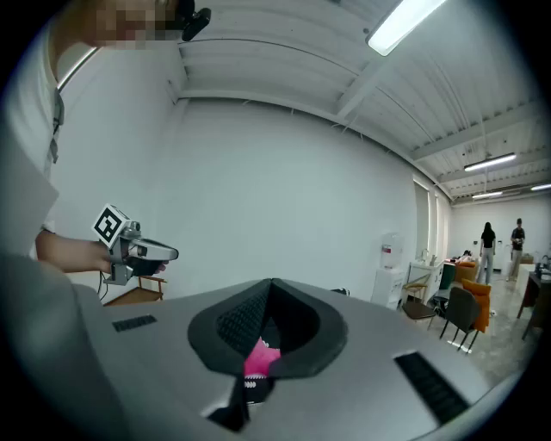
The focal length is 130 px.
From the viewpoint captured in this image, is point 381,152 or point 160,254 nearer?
point 160,254

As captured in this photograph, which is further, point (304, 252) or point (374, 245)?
point (374, 245)

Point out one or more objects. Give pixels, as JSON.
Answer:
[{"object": "pink pillow", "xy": [257, 357]}]

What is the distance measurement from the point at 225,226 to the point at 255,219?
11.12 inches

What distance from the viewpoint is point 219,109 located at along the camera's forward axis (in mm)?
1177

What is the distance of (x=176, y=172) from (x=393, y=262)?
2.686 meters

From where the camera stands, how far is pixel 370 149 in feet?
5.207

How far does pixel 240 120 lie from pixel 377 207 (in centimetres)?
201.4

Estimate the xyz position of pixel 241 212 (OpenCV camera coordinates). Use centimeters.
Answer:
(-32.2, -5.5, 117.9)

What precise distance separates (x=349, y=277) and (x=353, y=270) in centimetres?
9.2

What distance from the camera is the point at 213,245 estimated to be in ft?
3.658

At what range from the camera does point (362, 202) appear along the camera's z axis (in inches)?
57.70

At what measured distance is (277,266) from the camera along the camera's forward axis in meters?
1.213

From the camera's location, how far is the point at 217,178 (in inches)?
45.27

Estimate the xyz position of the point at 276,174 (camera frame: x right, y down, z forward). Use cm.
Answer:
(0.2, -43.5, 126.5)

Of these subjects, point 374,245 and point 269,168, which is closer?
point 269,168

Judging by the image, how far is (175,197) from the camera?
1060 millimetres

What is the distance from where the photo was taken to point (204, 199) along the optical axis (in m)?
1.119
